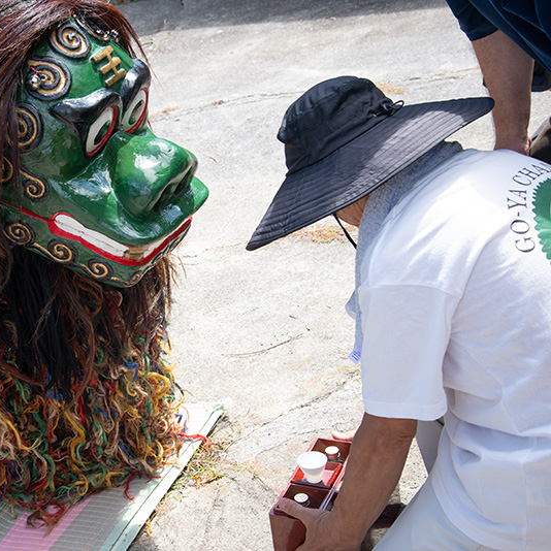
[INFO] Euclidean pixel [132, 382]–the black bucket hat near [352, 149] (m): 0.62
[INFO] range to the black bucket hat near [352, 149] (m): 1.65
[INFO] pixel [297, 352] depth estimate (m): 2.43
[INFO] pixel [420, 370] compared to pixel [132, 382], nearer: pixel [420, 370]
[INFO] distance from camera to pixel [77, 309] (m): 1.86
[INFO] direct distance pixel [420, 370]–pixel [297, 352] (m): 0.87
